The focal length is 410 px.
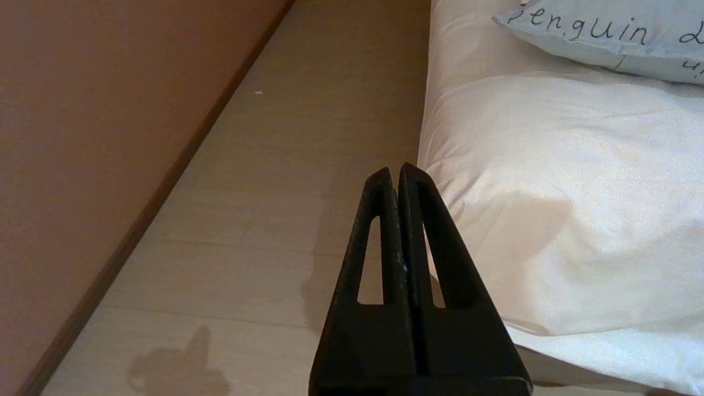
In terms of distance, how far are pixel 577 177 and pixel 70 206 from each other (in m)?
0.911

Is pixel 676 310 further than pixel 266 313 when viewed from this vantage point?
No

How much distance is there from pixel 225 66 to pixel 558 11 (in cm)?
125.7

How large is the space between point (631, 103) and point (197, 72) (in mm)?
1179

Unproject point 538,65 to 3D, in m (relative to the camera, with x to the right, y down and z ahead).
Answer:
(0.221, -0.156, 0.477)

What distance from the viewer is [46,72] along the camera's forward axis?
76.3cm

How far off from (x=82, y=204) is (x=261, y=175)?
0.455 meters

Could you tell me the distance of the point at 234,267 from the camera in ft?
3.233

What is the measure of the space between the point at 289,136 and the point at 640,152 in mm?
1055

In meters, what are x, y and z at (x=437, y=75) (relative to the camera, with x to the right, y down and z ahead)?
(0.122, -0.174, 0.580)

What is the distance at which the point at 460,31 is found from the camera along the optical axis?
0.604m

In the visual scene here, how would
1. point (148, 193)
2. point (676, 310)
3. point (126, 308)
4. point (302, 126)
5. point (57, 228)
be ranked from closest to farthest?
1. point (676, 310)
2. point (57, 228)
3. point (126, 308)
4. point (148, 193)
5. point (302, 126)

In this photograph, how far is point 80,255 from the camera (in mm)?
879

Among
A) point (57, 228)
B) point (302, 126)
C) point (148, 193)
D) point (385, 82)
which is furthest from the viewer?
point (385, 82)

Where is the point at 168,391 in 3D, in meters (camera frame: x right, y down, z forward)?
(-0.353, 0.374, 0.797)

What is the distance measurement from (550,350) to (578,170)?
0.237m

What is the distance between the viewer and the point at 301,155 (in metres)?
1.252

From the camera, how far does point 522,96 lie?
0.443 metres

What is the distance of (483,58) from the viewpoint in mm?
524

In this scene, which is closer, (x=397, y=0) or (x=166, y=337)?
(x=166, y=337)

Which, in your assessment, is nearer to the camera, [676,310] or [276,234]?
[676,310]

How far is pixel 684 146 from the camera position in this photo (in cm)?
38.3

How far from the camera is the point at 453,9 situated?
0.669 m
